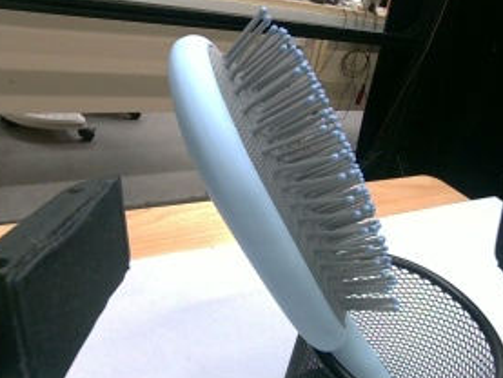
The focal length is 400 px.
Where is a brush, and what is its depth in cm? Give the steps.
Location: (269, 148)
Edges: (233, 234), (362, 174)
Apparent span = √((362 − 233)² + (234 − 174)²) = 142 px
Actual span ≈ 3.9 cm
Distance from the camera = focal length × actual span / apparent span = 400 × 3.9 / 142 = 11.0 cm
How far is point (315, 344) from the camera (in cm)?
12.9
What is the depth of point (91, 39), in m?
1.150
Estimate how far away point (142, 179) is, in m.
1.572
